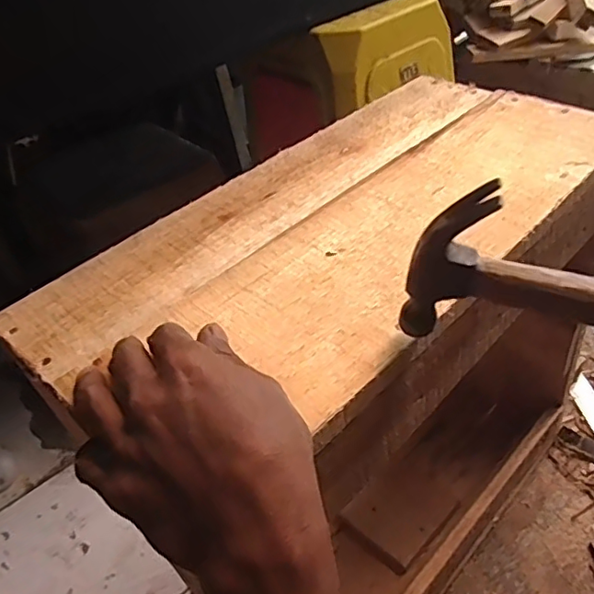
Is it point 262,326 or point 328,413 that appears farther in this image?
point 262,326

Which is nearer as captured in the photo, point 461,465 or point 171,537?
point 171,537

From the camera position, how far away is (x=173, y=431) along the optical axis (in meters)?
0.259

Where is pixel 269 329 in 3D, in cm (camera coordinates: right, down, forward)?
(-1.6, 2.1, 36.4)

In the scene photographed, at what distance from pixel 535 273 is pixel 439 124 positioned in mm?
290

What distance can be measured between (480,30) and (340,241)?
128.8cm

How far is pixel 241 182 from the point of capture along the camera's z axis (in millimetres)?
502

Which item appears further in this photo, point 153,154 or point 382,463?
point 153,154

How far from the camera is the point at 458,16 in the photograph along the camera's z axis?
1.506 metres

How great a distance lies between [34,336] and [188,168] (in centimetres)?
65.6

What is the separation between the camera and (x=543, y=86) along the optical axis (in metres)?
1.497

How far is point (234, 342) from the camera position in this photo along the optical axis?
1.178ft

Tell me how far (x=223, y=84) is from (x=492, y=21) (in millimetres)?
712

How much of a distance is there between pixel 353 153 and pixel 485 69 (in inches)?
48.72

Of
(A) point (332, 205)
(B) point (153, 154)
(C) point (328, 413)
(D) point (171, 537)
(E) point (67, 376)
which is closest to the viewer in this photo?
(D) point (171, 537)

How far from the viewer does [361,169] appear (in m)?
0.484

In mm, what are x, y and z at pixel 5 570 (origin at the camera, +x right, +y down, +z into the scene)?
(-374, 357, 780)

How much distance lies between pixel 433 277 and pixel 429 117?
0.988 ft

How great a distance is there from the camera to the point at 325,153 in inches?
20.40

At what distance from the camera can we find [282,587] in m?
0.228

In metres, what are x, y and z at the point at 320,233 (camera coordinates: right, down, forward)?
(0.019, -0.048, 0.430)

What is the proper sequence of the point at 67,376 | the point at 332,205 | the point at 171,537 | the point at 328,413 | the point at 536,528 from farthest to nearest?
the point at 536,528, the point at 332,205, the point at 67,376, the point at 328,413, the point at 171,537

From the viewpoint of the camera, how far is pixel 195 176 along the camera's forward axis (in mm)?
1007
